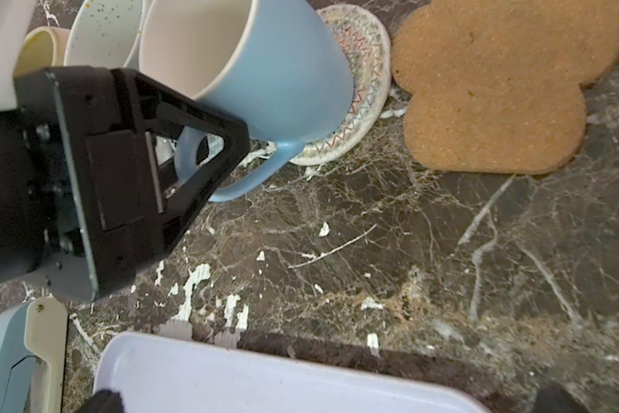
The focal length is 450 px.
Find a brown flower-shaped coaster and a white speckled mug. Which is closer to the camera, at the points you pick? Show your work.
Brown flower-shaped coaster: at (517, 33), depth ≈ 23.3 cm
White speckled mug: at (103, 44), depth ≈ 32.5 cm
Compare the depths: 23.3 < 32.5
Closer: brown flower-shaped coaster
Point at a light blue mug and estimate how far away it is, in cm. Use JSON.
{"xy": [241, 47], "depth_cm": 19.1}
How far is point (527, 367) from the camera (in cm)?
20.1
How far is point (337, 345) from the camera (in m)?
0.255
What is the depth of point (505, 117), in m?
0.226
